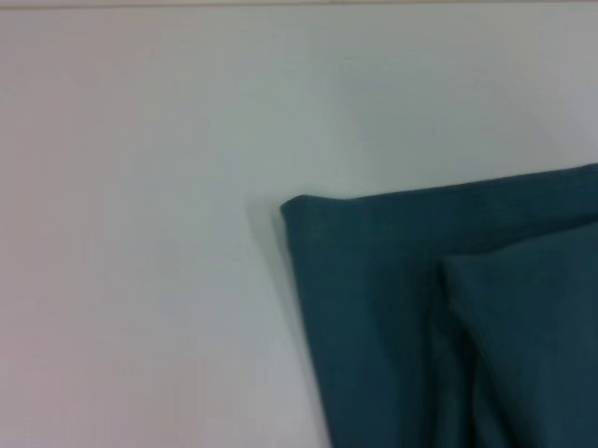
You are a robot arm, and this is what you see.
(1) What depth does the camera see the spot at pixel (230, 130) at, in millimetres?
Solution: About 254mm
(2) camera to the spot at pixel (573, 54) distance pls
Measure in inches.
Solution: About 12.6in
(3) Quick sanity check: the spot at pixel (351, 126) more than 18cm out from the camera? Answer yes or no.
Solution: Yes
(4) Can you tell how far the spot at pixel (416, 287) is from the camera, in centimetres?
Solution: About 23.2cm
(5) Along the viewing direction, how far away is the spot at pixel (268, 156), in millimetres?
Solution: About 251mm
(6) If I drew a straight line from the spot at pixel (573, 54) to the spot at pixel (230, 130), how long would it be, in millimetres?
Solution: About 202mm
